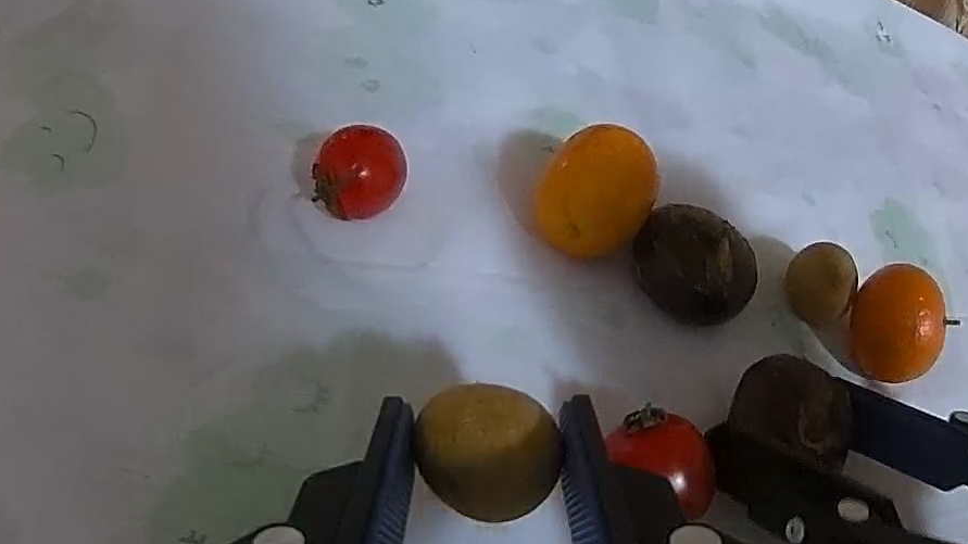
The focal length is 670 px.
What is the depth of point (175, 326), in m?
0.16
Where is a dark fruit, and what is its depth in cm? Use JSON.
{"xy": [695, 266], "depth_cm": 18.9}
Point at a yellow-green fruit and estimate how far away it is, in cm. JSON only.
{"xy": [484, 442], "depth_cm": 11.2}
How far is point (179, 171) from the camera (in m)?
0.19
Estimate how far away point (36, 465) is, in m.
0.12
